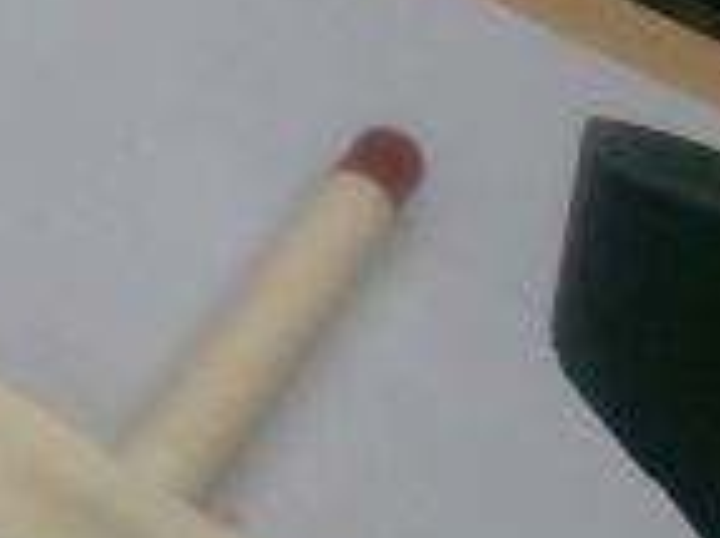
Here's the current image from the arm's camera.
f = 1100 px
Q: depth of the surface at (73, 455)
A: I'd estimate 0.214 m.
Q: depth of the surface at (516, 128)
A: I'd estimate 0.376 m.
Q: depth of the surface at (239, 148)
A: I'd estimate 0.322 m.
